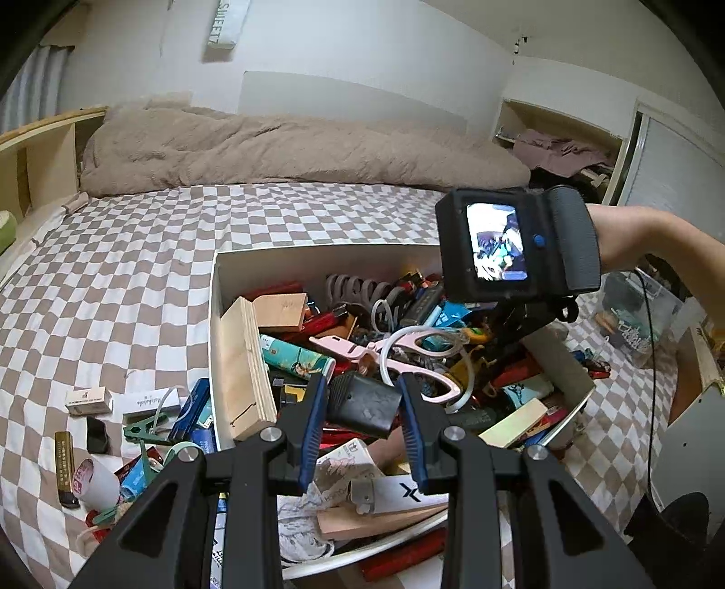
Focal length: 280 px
Prompt: How big is the depth gap between the white box at (316,261) and the green clip at (144,428)? No need to be exact. Spell it out.
Response: eleven centimetres

Prompt: From the camera's point of view, how much farther is the beige duvet at (272,149) than the small black case at (365,406)? No need to be exact. Spell it out.
Response: sixty-seven centimetres

Prompt: Relative to the surface at (439,363), how far back does the surface at (168,123) sit? No need to be exact. Spell it out.
Response: thirty-four centimetres

Prompt: Quick one: how much further out is the surface at (419,98) than the surface at (331,457)? No need to be exact. Spell it out.
Response: ninety-one centimetres

